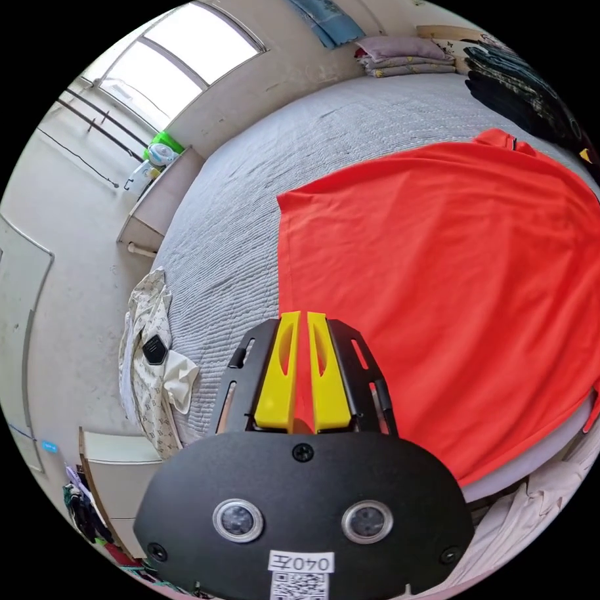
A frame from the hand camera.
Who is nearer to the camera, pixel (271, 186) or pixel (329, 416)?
Checking pixel (271, 186) against pixel (329, 416), the one with less depth is pixel (329, 416).
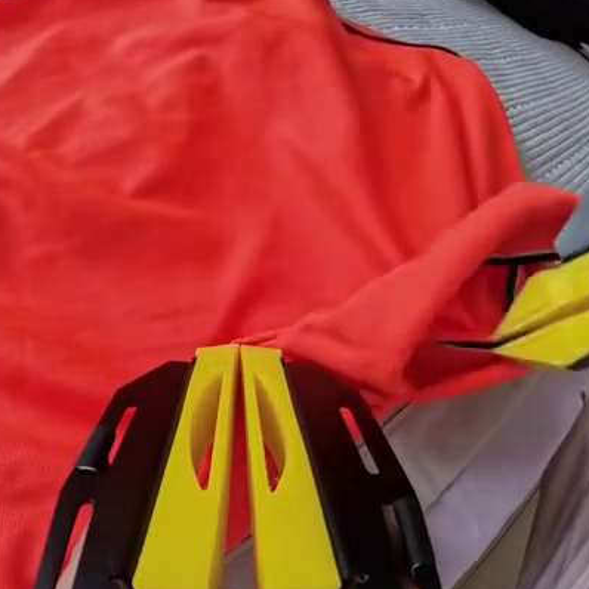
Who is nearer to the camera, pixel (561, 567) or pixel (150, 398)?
Checking pixel (561, 567) against pixel (150, 398), the one with less depth is pixel (150, 398).
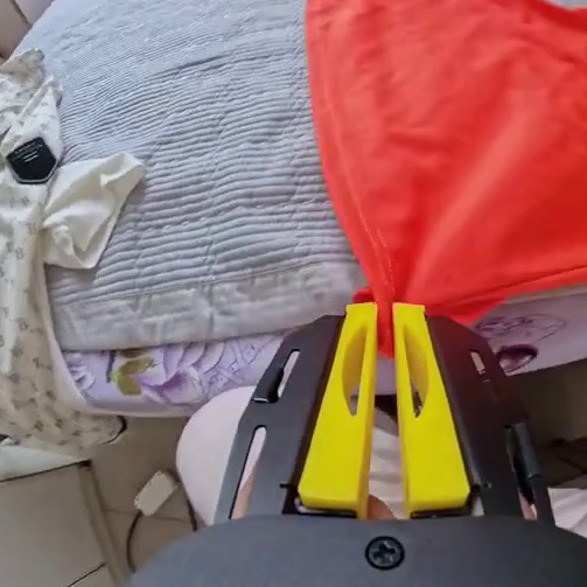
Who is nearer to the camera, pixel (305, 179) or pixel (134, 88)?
Checking pixel (305, 179) against pixel (134, 88), the one with less depth is pixel (305, 179).
